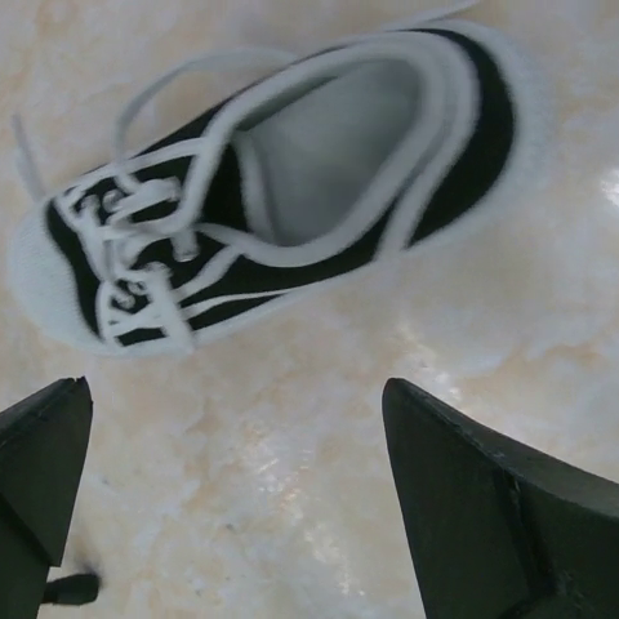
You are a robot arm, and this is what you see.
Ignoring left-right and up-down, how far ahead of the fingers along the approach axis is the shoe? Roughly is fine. About 75 millimeters
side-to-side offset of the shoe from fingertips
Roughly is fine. 9 millimeters to the right
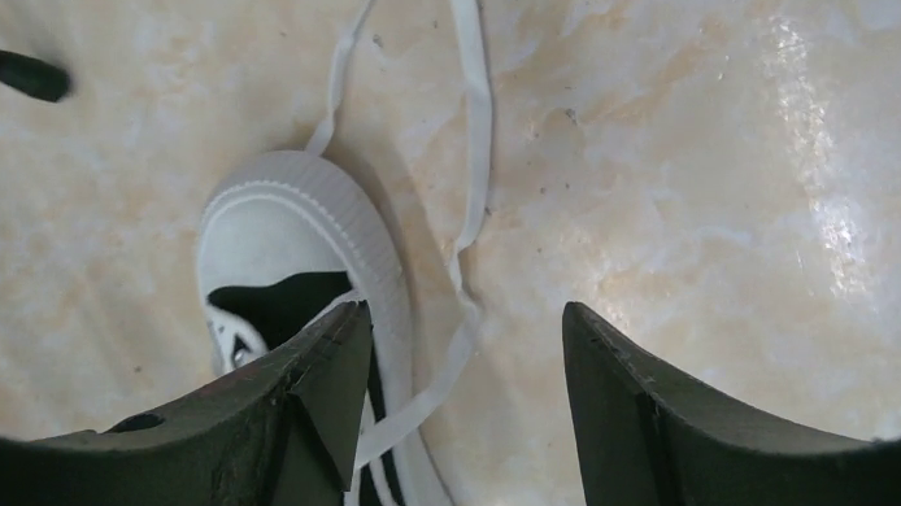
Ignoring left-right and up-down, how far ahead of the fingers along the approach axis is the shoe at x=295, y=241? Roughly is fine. About 60 millimeters
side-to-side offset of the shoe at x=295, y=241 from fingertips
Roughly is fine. 67 millimeters to the left
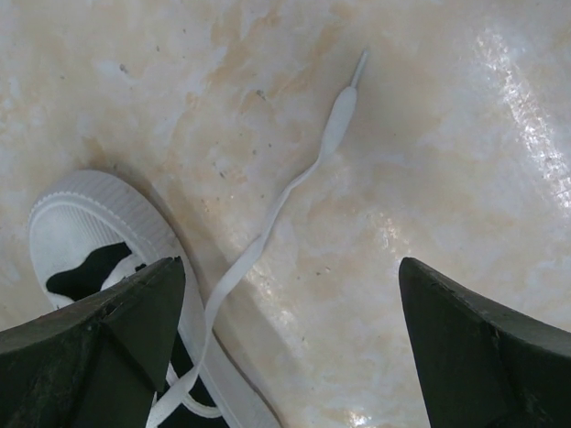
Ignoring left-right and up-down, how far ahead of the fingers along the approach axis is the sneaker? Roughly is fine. About 50 millimeters
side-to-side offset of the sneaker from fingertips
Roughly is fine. 105 millimeters to the left
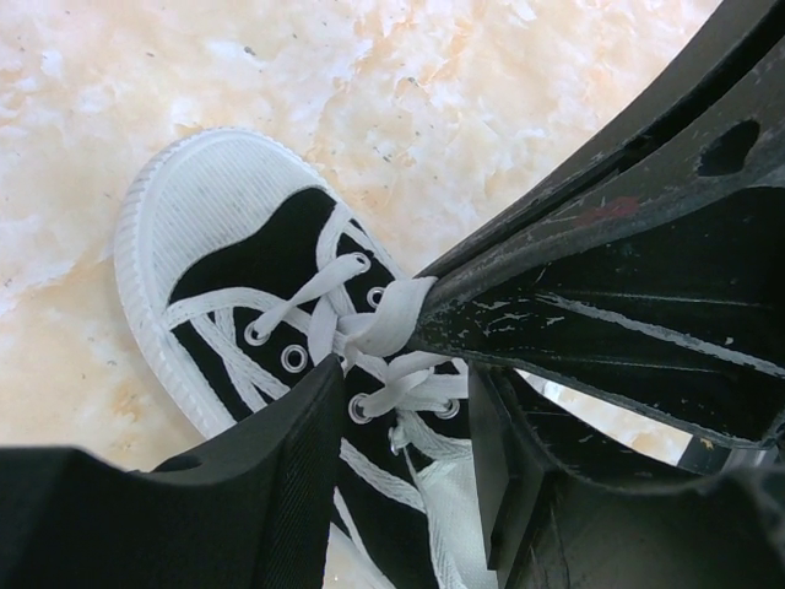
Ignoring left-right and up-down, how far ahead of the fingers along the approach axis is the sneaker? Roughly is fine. About 39 millimeters
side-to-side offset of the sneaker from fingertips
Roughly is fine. 52 millimeters to the left
